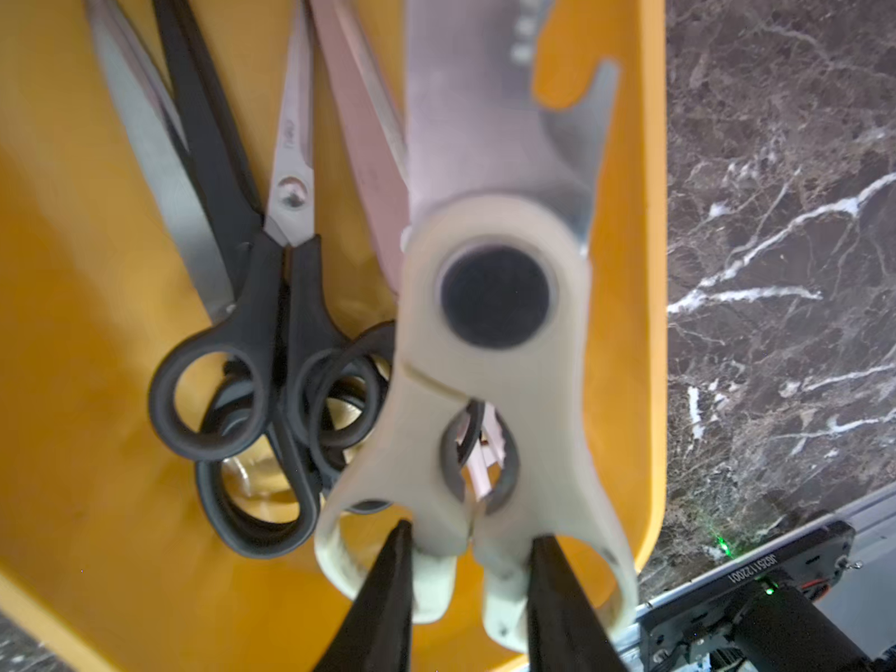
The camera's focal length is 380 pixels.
Operator: Is the target, the crowded box at (35, 232), left or right of where the fingers are?
Robot: left
Operator: Question for the scene: gripper goes 90mm ahead in its facing direction — is the crowded box at (35, 232) still beyond it? Answer yes or no.
Robot: no
Operator: In the wrist cam, what up/down offset separates the end effector's pointing axis from the cream scissors at (427, 437)?
Robot: 42mm up
